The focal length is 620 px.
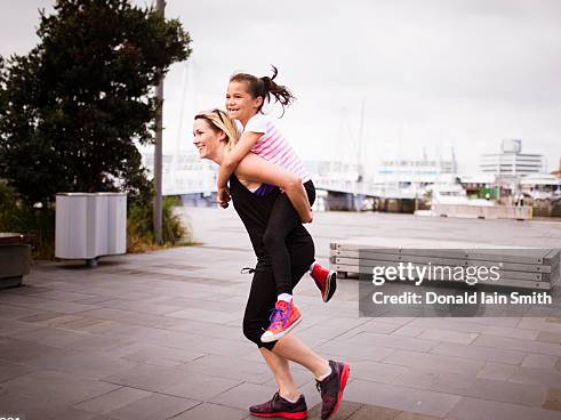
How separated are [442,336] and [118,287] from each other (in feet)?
14.1

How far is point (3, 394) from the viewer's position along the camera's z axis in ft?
12.7

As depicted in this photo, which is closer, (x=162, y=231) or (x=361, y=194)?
(x=162, y=231)

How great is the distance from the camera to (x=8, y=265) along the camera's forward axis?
7.61m

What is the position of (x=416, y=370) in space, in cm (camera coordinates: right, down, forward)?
(99, 117, 448)

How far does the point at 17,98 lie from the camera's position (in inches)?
417

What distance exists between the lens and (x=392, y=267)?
8.54 metres

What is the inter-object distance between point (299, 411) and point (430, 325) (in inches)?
114

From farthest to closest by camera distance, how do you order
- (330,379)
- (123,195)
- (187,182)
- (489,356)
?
1. (187,182)
2. (123,195)
3. (489,356)
4. (330,379)

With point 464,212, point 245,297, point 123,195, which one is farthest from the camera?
point 464,212

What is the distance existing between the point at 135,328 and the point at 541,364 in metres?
3.50

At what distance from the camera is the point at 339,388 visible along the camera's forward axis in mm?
3422

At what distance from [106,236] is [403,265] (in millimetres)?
4515

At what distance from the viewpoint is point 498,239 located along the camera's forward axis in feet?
50.9

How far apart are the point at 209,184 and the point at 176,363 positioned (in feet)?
104

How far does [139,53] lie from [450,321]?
7166mm

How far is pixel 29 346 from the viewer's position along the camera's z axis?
16.5 feet

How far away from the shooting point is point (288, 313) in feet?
10.3

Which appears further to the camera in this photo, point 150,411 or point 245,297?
point 245,297

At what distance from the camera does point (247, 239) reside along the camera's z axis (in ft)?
50.0

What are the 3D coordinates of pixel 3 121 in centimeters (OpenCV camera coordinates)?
(-465, -149, 1048)

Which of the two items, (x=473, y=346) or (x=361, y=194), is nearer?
(x=473, y=346)

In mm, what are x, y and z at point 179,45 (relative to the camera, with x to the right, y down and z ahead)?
(-1868, -3071, 11481)
